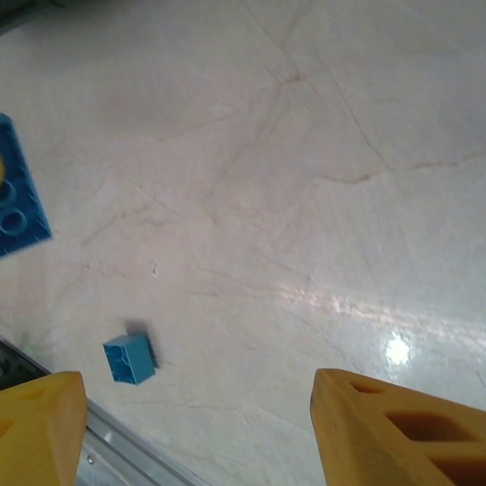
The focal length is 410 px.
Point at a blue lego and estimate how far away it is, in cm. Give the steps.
Position in the image: (128, 352)
Opposite edges: (124, 335), (136, 384)
Size in pixels = √((136 - 124)² + (384 - 335)²) = 50 px
Physical size ≈ 3.7 cm
Distance from the camera = focal length × physical size / size in pixels = 410 × 3.7 / 50 = 30.3 cm
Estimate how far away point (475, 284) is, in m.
0.152
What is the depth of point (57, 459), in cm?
7.6
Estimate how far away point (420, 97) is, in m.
0.150
